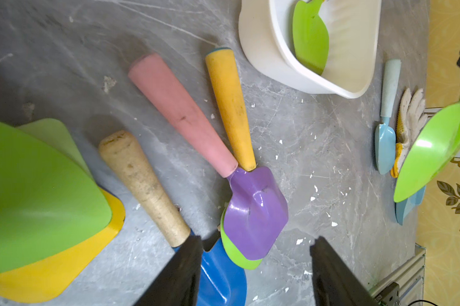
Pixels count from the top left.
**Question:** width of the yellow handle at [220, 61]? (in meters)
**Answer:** 0.022 meters

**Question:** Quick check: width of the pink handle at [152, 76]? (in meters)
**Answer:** 0.022 meters

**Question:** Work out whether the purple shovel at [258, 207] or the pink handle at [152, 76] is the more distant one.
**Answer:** the purple shovel

